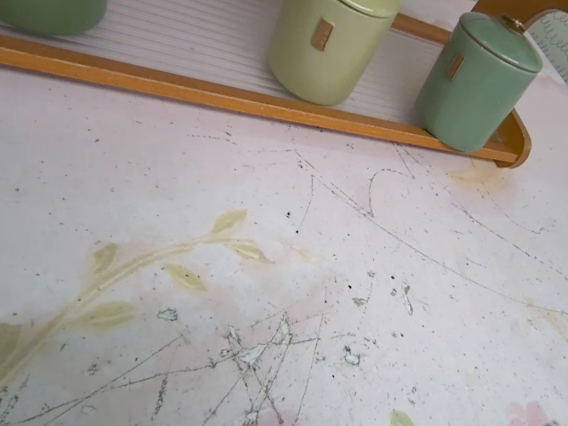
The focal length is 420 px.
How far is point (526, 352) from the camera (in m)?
0.332
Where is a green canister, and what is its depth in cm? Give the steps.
Position in the image: (489, 65)
Endpoints: (440, 52), (514, 106)
Span in pixels = sqrt((514 - 440)^2 + (106 - 52)^2) = 92 px
True span: about 7.6 cm
Distance = focal length * true span / span in pixels = 420 * 7.6 / 92 = 34.7 cm
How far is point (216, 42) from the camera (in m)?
0.334
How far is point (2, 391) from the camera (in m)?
0.179
